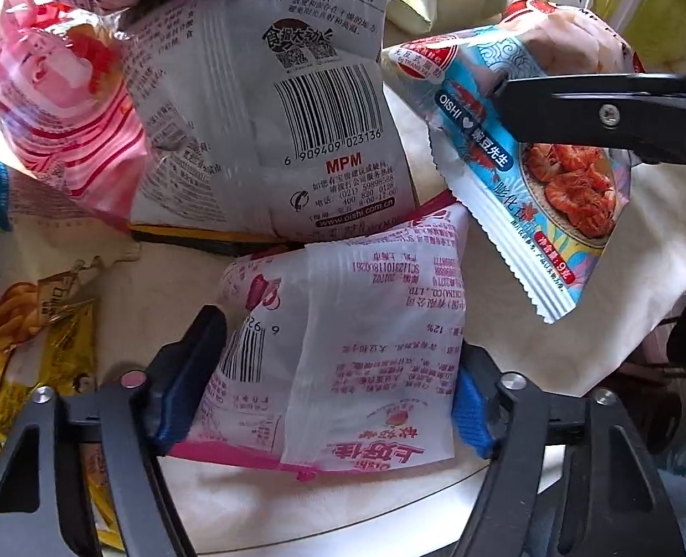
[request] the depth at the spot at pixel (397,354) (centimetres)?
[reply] roughly 8.8 centimetres
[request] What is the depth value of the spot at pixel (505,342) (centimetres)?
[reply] roughly 10.8 centimetres
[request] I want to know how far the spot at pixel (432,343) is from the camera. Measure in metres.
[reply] roughly 0.088 metres
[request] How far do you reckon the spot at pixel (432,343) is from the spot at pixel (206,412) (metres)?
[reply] roughly 0.067 metres
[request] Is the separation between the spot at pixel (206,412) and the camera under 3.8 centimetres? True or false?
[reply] false
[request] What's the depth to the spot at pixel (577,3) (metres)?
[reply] roughly 0.110 metres
